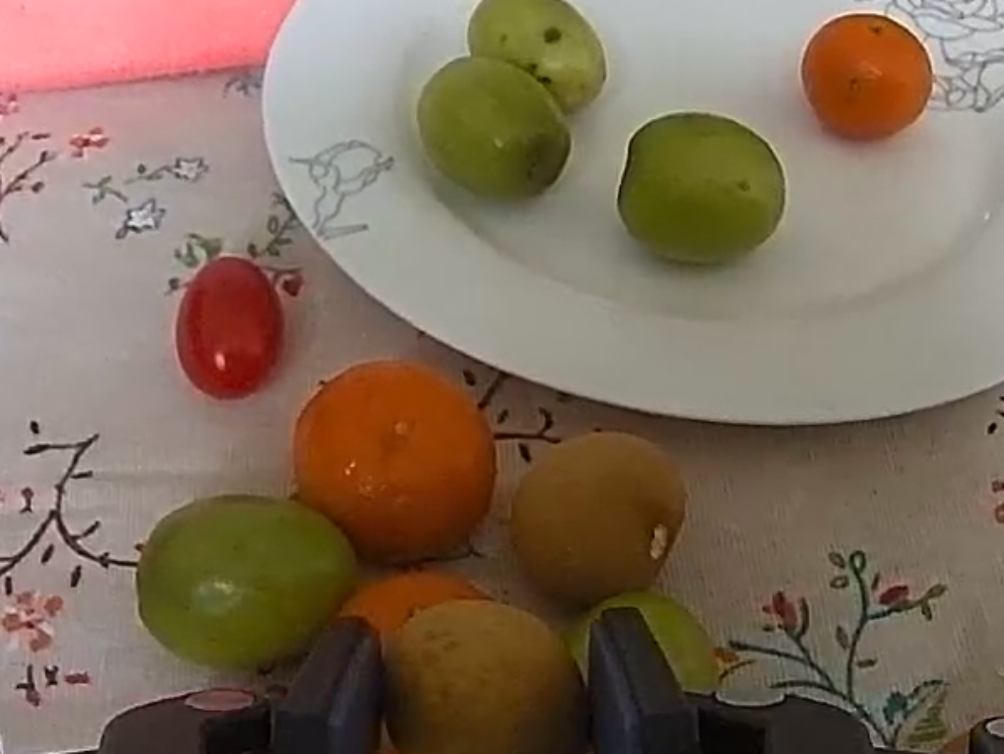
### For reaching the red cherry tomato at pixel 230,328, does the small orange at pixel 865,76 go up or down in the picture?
Down.

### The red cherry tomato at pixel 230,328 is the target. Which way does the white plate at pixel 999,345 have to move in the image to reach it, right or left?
Left.

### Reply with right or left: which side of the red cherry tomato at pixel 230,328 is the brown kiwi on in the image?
Right.

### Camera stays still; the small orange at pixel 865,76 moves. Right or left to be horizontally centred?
Left.

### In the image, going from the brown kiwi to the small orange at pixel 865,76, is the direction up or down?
Up.

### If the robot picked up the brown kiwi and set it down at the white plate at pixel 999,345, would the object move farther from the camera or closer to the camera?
Farther.

